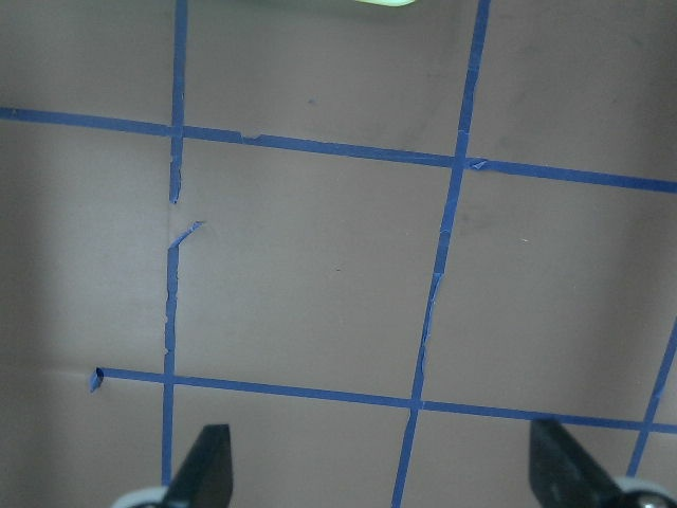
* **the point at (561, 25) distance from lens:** 39.5 centimeters
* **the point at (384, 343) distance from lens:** 46.8 centimeters
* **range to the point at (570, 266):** 44.9 centimeters
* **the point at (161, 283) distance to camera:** 45.2 centimeters
